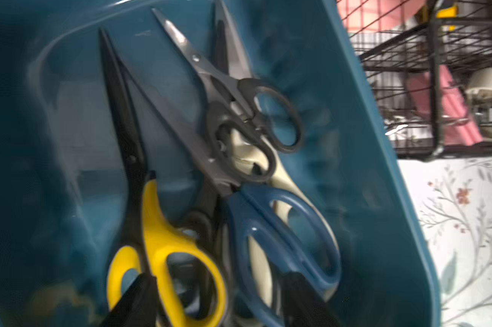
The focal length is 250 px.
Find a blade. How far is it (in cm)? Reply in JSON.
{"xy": [119, 99], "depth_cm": 14.9}
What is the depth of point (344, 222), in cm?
15.7
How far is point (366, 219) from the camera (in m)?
0.140
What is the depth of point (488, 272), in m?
0.201
